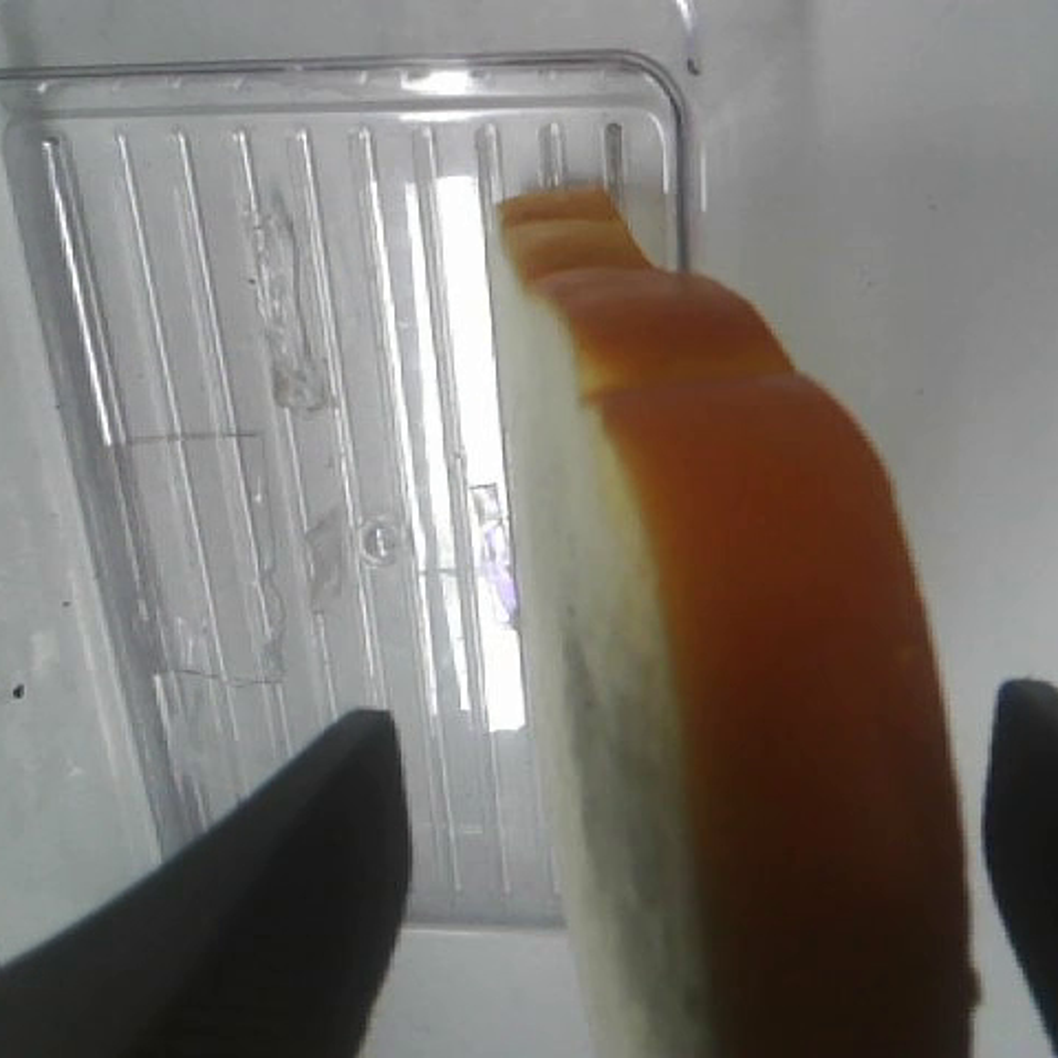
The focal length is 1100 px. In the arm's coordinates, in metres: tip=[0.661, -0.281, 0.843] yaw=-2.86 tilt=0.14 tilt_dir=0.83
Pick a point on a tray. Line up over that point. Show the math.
Tray: at (239, 441)
Going straight down, the gripper lands at: (729, 441)
Offset right in the picture ≈ -0.095 m
Offset up in the picture ≈ -0.005 m
Picture right, in the arm's axes = (cos(yaw), sin(yaw)) = (cos(-2.86), sin(-2.86)) = (-0.961, -0.278)
Picture up, in the arm's axes = (-sin(yaw), cos(yaw)) = (0.278, -0.961)
Move = offset right · picture right + offset up · picture up = -0.095 · (-0.961, -0.278) + (-0.005) · (0.278, -0.961) = (0.090, 0.031) m
Goal = tip + move = (0.661, -0.281) + (0.090, 0.031) = (0.751, -0.250) m
Distance to move = √(0.090² + 0.031²) = 0.095 m
Already lined up (within 0.02 m)? 0.095 ≥ 0.02, so no
